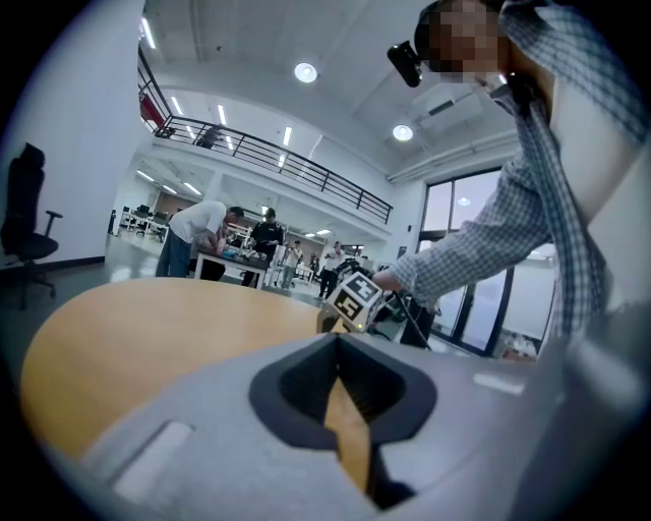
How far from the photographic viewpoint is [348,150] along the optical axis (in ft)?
12.435

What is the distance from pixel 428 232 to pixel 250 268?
3.911 metres

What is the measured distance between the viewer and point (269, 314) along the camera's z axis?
0.534 metres

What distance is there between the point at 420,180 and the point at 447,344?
13.486ft

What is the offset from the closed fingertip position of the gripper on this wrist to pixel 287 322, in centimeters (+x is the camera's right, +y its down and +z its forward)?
(-16.5, 18.0, 41.5)

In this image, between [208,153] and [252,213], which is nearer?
[208,153]

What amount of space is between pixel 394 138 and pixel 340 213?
2.793 metres

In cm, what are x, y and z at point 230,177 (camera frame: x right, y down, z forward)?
(-213.4, -172.9, 270.9)

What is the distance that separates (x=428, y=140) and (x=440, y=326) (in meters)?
4.583

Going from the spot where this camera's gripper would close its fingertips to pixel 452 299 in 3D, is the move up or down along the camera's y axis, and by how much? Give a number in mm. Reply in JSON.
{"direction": "down", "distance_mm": 805}

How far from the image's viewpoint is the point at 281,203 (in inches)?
142.02

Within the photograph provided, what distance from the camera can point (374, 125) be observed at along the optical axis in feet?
10.906

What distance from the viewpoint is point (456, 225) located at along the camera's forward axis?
2871mm

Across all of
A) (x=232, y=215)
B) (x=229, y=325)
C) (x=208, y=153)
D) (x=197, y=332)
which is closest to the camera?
(x=197, y=332)

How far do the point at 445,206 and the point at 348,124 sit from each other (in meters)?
3.355

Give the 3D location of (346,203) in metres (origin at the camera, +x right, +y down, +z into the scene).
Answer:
(0.430, -1.499, 3.988)

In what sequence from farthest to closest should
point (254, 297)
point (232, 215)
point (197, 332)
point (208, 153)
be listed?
point (208, 153) > point (232, 215) > point (254, 297) > point (197, 332)

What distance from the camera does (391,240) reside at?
417.9 cm

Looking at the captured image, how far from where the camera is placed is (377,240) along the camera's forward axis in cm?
447.6

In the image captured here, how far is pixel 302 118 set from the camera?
10.222 ft

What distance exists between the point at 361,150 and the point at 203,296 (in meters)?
4.897

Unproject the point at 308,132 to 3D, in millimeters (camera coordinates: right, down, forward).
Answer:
(-641, -3712, 3755)

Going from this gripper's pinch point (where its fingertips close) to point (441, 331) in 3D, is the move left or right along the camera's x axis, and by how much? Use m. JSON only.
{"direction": "right", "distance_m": 2.324}

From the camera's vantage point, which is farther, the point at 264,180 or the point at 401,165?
the point at 401,165

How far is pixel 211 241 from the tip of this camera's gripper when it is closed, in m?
1.845

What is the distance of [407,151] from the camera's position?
3.778 meters

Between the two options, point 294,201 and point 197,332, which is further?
point 294,201
